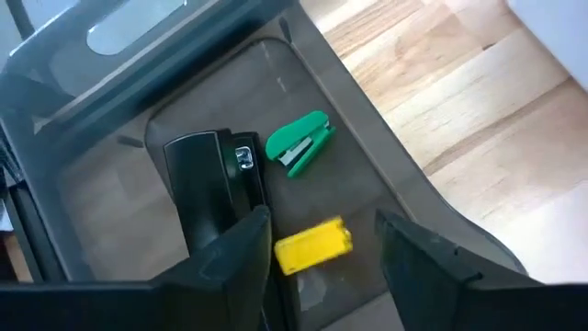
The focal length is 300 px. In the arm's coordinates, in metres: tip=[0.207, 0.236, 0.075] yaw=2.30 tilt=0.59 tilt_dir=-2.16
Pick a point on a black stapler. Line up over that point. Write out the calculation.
Black stapler: pixel (207, 188)
Spot straight below the gripper: (332, 225)
Offset right in the picture ≈ -0.052 m
Offset up in the picture ≈ 0.015 m
Picture right, in the arm's axes = (cos(yaw), sin(yaw)) = (cos(2.30), sin(2.30)) = (-0.666, 0.746)
Picture up, in the arm's axes = (-sin(yaw), cos(yaw)) = (-0.746, -0.666)
Move = offset right * picture right + offset up * picture up = -0.052 * (-0.666, 0.746) + 0.015 * (-0.746, -0.666) = (0.023, -0.049) m
Goal = tip + move = (0.207, 0.236) + (0.023, -0.049) = (0.230, 0.187) m
Distance to move = sqrt(0.023^2 + (-0.049)^2) = 0.054 m
Lined up already (within 0.02 m)? 0.054 >= 0.02, so no
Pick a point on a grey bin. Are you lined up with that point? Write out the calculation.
Grey bin: pixel (92, 138)
Spot straight below the gripper: (332, 225)
Offset right in the picture ≈ -0.166 m
Offset up in the picture ≈ 0.061 m
Picture right, in the arm's axes = (cos(yaw), sin(yaw)) = (cos(2.30), sin(2.30)) = (-0.666, 0.746)
Picture up, in the arm's axes = (-sin(yaw), cos(yaw)) = (-0.746, -0.666)
Move = offset right * picture right + offset up * picture up = -0.166 * (-0.666, 0.746) + 0.061 * (-0.746, -0.666) = (0.065, -0.164) m
Goal = tip + move = (0.207, 0.236) + (0.065, -0.164) = (0.272, 0.072) m
Distance to move = sqrt(0.065^2 + (-0.164)^2) = 0.176 m
Lined up (within 0.02 m)? 0.176 >= 0.02, so no
